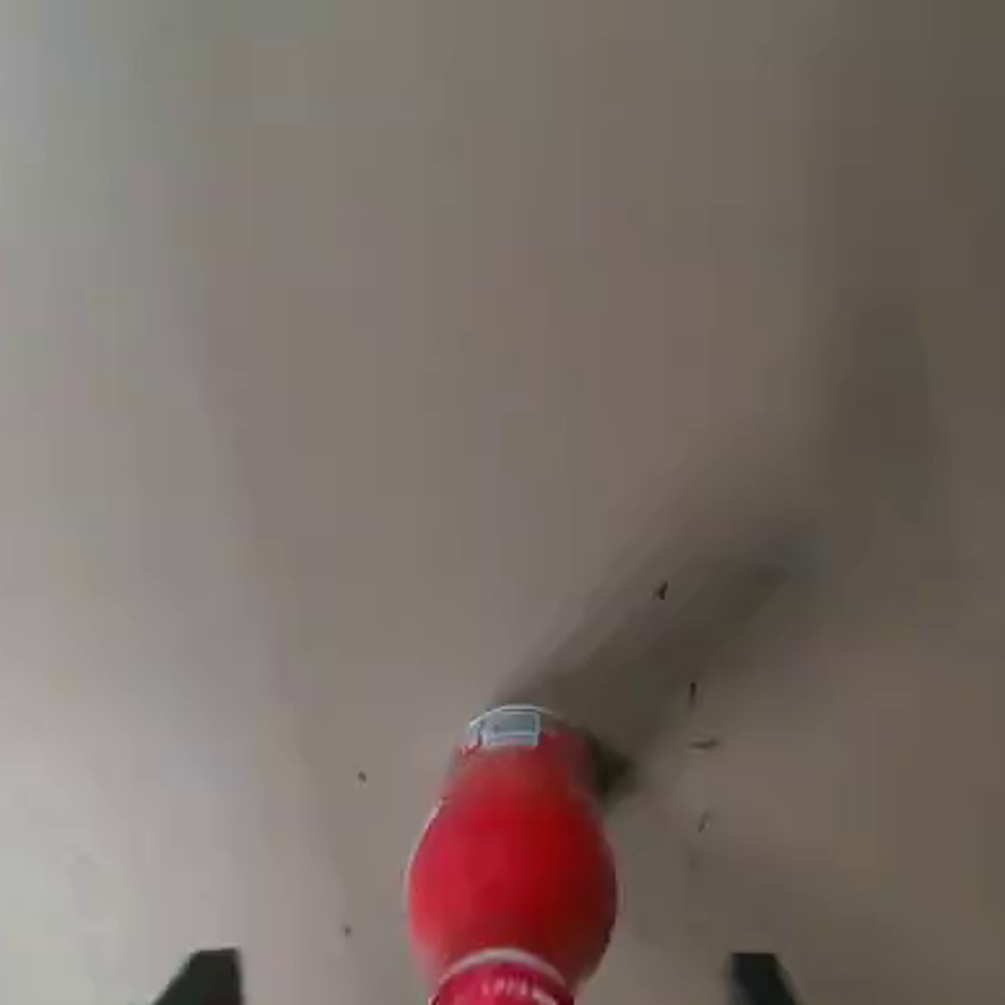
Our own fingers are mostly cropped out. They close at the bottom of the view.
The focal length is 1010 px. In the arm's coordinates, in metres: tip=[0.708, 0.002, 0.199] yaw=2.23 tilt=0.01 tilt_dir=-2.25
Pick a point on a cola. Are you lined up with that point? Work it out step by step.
Cola: at (510, 923)
Where the gripper would land: (510, 833)
Error right in the image ≈ 0.001 m
Error up in the image ≈ -0.011 m
Image right, in the arm's axes = (cos(yaw), sin(yaw)) = (cos(2.23), sin(2.23)) = (-0.612, 0.790)
Image up, in the arm's axes = (-sin(yaw), cos(yaw)) = (-0.790, -0.612)
Move = error right * image right + error up * image up = 0.001 * (-0.612, 0.790) + (-0.011) * (-0.790, -0.612) = (0.008, 0.008) m
Goal = tip + move = (0.708, 0.002) + (0.008, 0.008) = (0.716, 0.010) m
Distance to move = sqrt(0.008^2 + 0.008^2) = 0.011 m
Lined up (within 0.02 m)? 0.011 < 0.02, so yes
